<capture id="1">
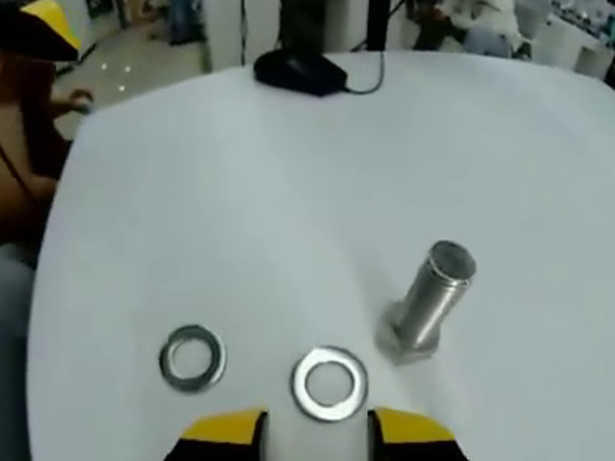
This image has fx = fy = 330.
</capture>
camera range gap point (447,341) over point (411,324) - 2.3 cm.
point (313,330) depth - 16.0 cm.
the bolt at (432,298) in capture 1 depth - 11.3 cm.
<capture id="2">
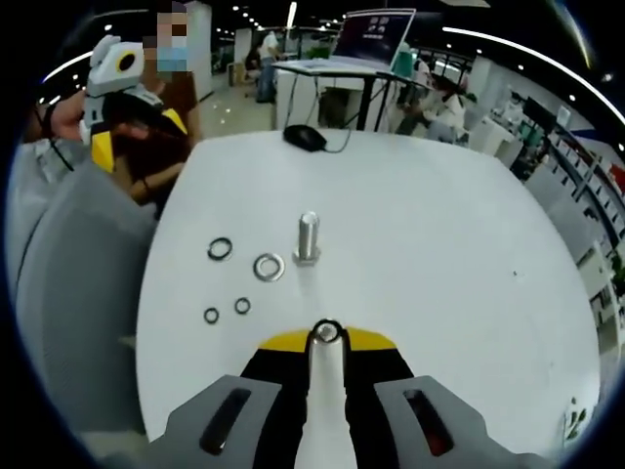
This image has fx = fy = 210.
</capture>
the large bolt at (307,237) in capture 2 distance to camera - 20.5 cm.
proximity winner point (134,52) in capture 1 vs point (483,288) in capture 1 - Point (483,288) in capture 1.
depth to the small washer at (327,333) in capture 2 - 12.3 cm.
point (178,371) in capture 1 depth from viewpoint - 14.5 cm.
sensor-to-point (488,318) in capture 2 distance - 20.6 cm.
